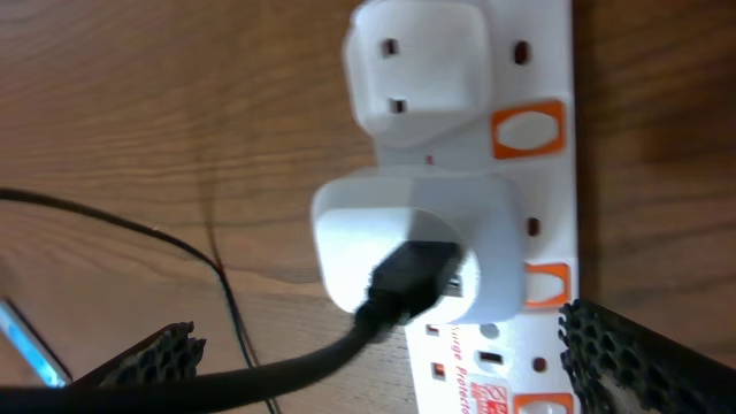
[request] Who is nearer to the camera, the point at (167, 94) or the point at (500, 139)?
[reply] The point at (500, 139).
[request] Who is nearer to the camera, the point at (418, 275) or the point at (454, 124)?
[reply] The point at (418, 275).
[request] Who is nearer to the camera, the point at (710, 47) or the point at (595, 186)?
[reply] The point at (710, 47).
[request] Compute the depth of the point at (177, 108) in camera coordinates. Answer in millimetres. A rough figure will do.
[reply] 218 millimeters.
